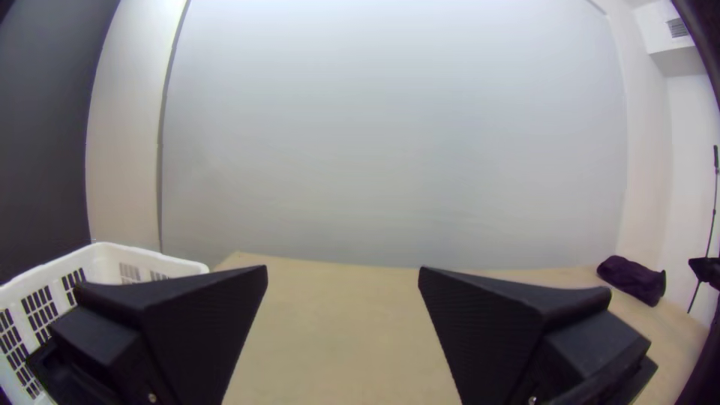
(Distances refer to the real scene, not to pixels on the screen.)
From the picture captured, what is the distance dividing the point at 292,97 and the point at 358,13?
317 mm

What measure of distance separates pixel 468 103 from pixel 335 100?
368 mm

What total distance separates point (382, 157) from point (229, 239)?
0.498 metres

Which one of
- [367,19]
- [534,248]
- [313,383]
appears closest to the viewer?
[313,383]

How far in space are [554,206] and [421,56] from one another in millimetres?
643

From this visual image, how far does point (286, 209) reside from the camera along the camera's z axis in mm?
689

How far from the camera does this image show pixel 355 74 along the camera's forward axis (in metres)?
0.620

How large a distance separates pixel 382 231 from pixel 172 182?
26.28 inches

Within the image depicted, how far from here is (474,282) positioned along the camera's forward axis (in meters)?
0.072

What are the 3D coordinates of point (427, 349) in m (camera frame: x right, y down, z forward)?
(0.114, 0.189, 0.293)

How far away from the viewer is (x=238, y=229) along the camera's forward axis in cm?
70.8

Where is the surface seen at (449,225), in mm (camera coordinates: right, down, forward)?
(300, 50, 677)

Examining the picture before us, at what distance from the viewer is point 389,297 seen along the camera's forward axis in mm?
435

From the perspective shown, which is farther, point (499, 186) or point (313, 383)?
point (499, 186)

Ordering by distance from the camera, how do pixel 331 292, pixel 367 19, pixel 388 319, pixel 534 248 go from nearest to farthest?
pixel 388 319 → pixel 331 292 → pixel 367 19 → pixel 534 248

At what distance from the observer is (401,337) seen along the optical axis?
323 millimetres

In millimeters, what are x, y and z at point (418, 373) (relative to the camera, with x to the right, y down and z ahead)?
(91, 195, 249)

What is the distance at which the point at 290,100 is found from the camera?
0.641 m

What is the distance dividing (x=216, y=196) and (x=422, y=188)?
584 millimetres

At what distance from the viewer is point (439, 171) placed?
0.654 m

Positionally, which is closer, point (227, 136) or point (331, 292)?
point (331, 292)

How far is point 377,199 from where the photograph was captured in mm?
674
